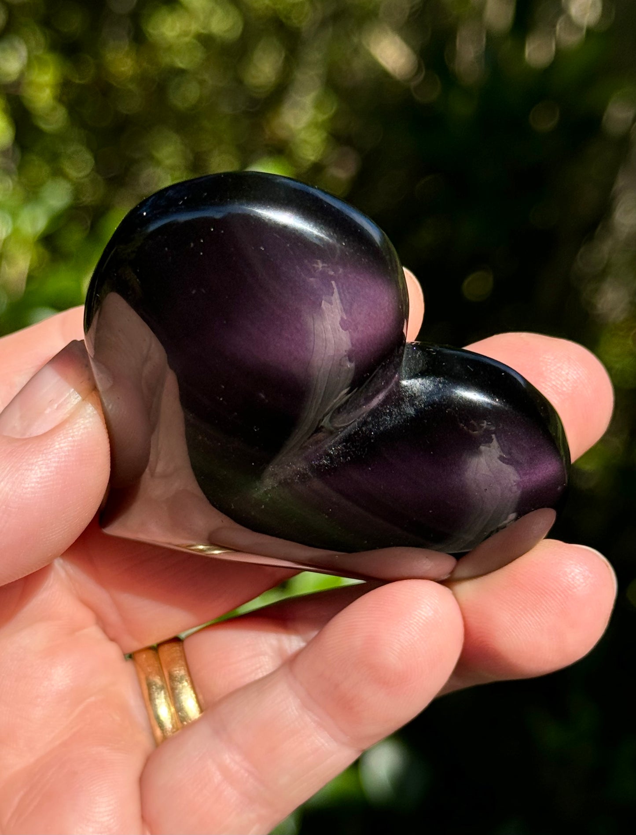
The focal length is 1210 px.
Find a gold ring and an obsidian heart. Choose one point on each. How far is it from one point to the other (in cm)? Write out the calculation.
Gold ring: pixel (166, 687), depth ≈ 18.4 cm
Obsidian heart: pixel (296, 386), depth ≈ 15.7 cm
Offset in the image plane ≈ 5.0 cm
Depth offset = 18.4 − 15.7 = 2.7 cm
Total distance = √(offset in the image plane² + depth offset²) = √(5.0² + 2.7²) = 5.7 cm
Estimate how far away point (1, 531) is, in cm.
16.3
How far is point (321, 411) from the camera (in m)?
0.160
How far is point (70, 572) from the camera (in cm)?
18.8
